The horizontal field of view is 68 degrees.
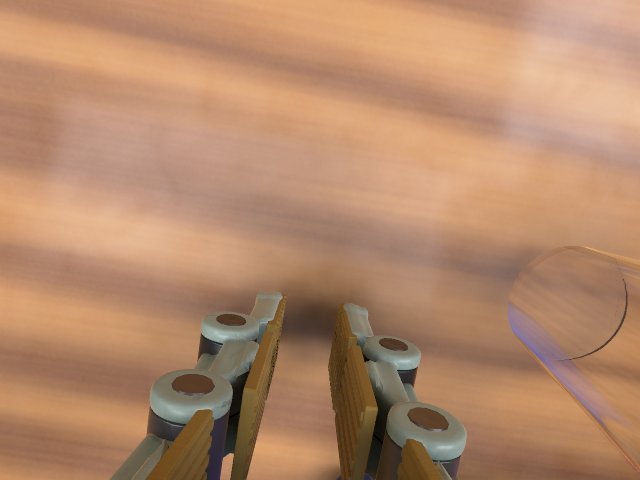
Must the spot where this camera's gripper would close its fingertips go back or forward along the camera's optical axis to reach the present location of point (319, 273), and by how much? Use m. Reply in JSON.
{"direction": "forward", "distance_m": 0.035}

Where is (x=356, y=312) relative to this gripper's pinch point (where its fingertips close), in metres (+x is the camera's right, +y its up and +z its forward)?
(0.021, 0.015, 0.008)

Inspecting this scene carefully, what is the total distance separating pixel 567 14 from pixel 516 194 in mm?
83

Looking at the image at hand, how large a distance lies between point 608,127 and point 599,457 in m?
0.172

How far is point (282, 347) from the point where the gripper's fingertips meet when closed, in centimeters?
4.5

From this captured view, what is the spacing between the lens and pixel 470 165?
22.7 cm

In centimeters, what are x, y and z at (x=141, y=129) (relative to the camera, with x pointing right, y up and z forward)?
(-8.3, 5.1, 22.2)

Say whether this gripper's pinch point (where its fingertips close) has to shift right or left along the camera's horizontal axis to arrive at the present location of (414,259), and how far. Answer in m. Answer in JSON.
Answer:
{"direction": "right", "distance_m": 0.052}

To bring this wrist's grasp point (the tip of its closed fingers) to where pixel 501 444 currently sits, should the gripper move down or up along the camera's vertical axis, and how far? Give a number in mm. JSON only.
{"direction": "down", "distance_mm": 62}

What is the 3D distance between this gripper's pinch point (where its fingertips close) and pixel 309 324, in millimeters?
40

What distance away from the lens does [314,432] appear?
0.250 meters

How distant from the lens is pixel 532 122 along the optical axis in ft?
0.733

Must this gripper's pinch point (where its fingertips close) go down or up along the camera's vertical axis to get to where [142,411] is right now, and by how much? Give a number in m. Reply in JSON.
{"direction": "down", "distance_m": 0.042}

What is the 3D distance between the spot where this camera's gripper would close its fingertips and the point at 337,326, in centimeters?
2.0

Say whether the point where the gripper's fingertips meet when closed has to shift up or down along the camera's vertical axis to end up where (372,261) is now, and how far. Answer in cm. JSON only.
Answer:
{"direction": "up", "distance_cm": 3.6}

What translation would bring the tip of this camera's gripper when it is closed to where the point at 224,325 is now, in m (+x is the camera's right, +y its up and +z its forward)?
(-0.028, 0.017, -0.032)

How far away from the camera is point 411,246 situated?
23.3cm

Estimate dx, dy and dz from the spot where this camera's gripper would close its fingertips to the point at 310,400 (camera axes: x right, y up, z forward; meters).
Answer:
(0.001, -0.036, 0.047)

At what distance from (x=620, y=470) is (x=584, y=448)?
25 millimetres

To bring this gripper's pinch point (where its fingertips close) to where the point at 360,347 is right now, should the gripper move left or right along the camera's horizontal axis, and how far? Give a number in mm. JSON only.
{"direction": "right", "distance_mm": 21}
